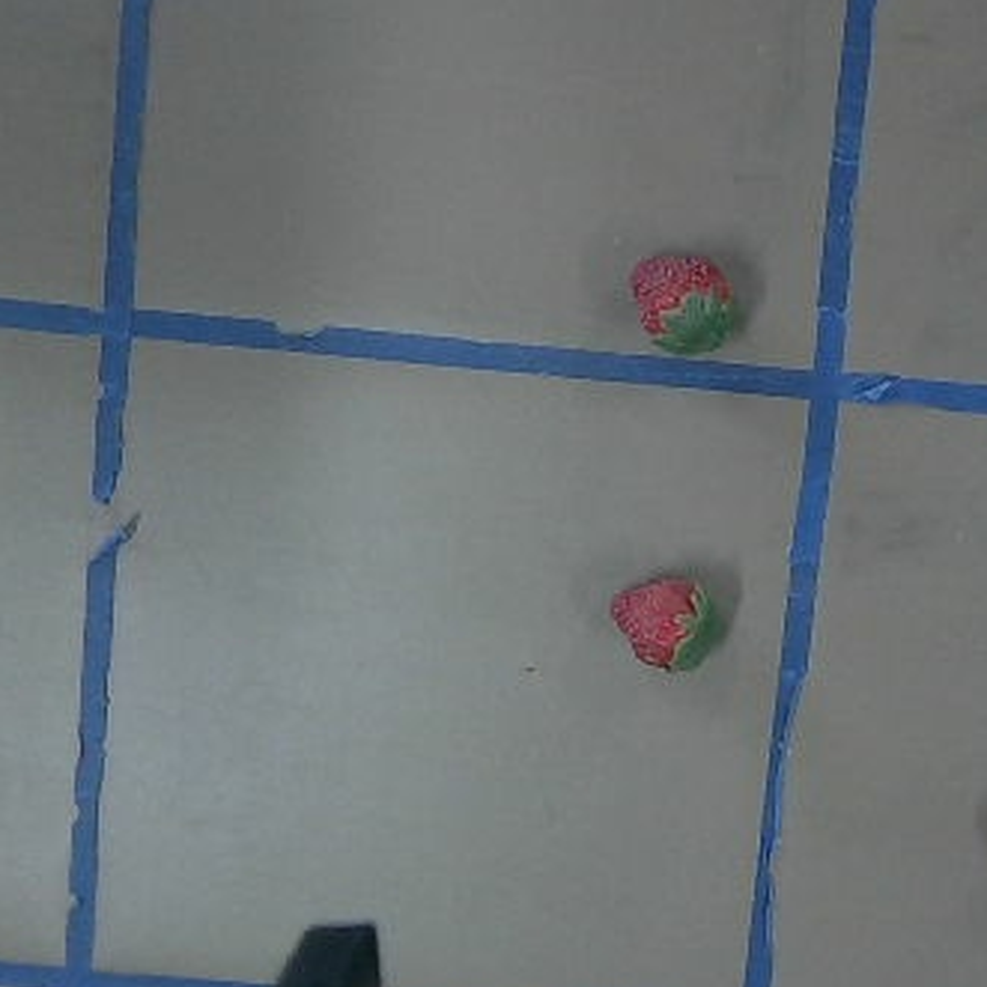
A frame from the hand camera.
Up or down, in the image from the gripper's camera, to point the fingers at the red strawberry at (681, 296)? Use a full sentence.
Answer:
To face the red strawberry at (681, 296) head-on, the arm should shift in its camera frame up.
how far left-right is the red strawberry at (681, 296) relative to the hand
Report lengths in cm. Use a full sentence.
Answer:
Lining my fingers up with the red strawberry at (681, 296) takes a sideways move of 1.8cm left.
If the end effector travels 20cm straight along where it's pointed, does it stop short of the red strawberry at (681, 296)? Yes or no?
Answer:
Yes.
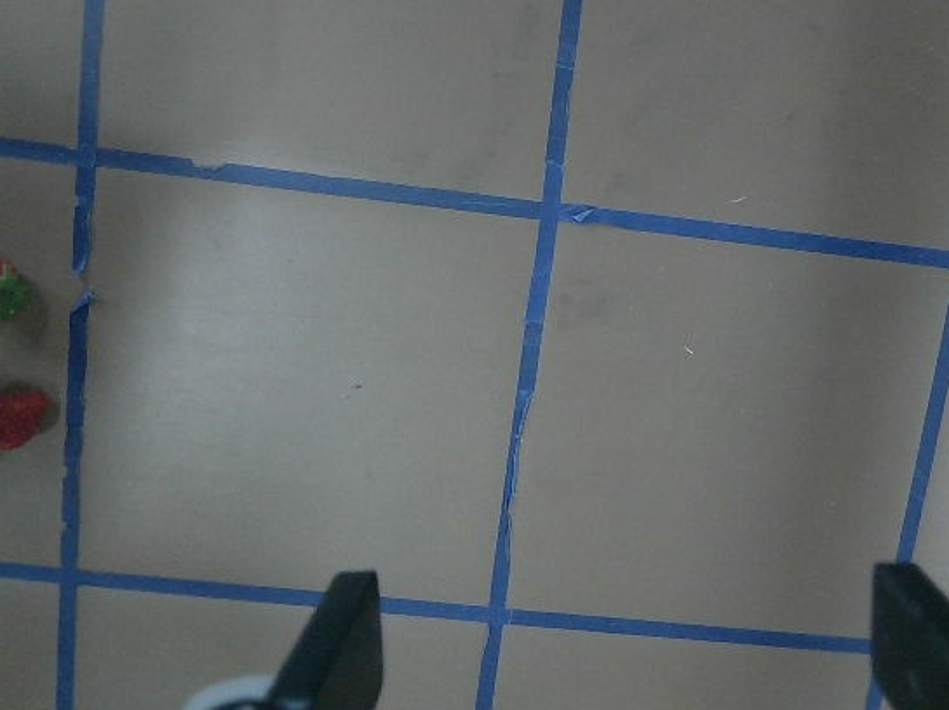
how far left-right is the red strawberry relative to the hand
Report lengths in cm. Use a full sentence.
Answer:
Lining my fingers up with the red strawberry takes a sideways move of 29.7cm left.
If the end effector travels 17cm straight along where it's pointed, does it stop short of the red strawberry? Yes or no?
Answer:
Yes.
